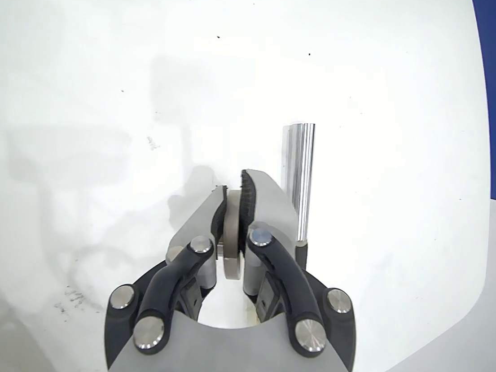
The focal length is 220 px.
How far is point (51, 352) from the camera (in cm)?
16.1
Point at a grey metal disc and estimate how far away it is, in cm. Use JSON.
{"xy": [233, 236], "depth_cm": 10.0}
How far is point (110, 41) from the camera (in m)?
0.123
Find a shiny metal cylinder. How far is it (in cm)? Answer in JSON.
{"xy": [297, 177], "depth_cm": 15.9}
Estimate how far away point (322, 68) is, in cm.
15.1
